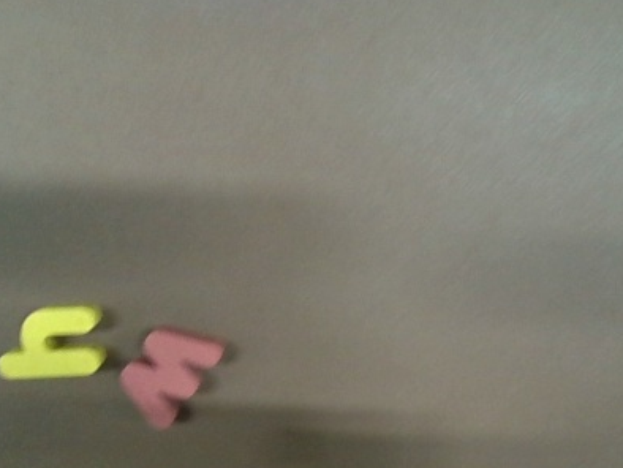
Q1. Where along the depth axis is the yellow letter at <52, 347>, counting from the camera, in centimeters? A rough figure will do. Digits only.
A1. 21

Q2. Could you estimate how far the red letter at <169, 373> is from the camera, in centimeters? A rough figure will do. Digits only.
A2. 20

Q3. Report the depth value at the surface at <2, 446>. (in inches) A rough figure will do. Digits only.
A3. 8

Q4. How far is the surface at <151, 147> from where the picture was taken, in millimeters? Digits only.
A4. 205

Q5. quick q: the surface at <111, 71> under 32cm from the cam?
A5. yes

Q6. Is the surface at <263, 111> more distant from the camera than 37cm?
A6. no

